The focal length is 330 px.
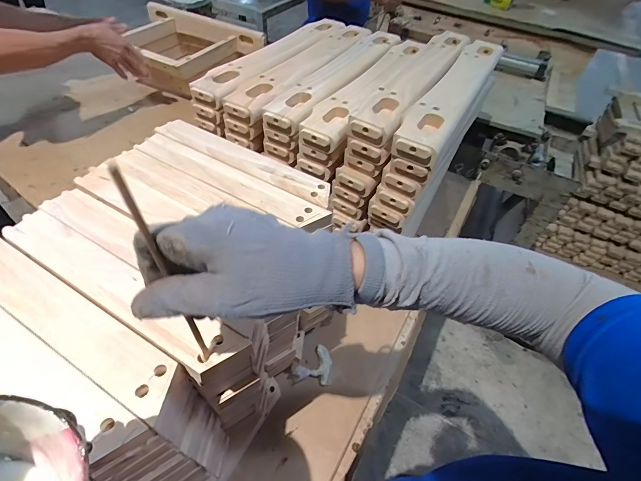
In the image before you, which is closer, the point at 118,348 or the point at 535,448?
the point at 118,348

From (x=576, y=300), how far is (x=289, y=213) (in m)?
0.28

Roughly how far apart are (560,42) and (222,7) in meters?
1.99

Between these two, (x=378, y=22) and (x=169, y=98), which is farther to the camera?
(x=378, y=22)

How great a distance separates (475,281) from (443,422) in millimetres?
1266

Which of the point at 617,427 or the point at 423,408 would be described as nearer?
the point at 617,427

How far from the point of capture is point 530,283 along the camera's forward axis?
9.42 inches

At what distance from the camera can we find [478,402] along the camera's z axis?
131.0cm

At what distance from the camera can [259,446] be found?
493mm

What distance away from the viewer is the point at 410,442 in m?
1.20

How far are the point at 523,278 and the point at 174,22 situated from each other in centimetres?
140.7

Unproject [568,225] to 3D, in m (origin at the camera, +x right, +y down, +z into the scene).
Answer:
(1.153, -0.069, 1.557)

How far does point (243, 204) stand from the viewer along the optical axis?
0.40m

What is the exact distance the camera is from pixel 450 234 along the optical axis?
2.786ft

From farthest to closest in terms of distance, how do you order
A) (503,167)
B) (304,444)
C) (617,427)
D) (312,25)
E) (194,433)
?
1. (503,167)
2. (312,25)
3. (304,444)
4. (194,433)
5. (617,427)

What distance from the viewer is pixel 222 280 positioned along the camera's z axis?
183 millimetres

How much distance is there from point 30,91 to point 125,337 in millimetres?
1371

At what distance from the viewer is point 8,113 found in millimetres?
1143

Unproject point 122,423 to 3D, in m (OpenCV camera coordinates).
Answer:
(-0.145, 0.133, 0.244)

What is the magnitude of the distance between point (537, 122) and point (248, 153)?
0.88m

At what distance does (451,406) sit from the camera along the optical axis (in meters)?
1.28

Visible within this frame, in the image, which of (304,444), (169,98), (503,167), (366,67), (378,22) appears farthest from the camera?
(378,22)

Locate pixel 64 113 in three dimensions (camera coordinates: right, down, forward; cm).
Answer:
(-77.3, -38.2, 101.0)
